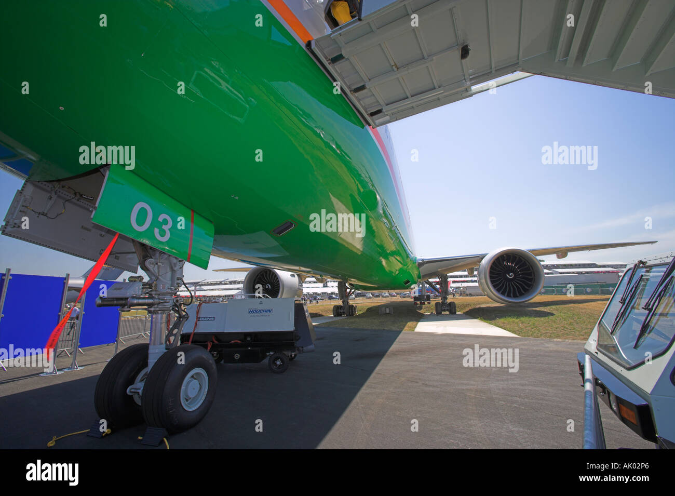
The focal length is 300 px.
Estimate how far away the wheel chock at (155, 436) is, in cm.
276.0
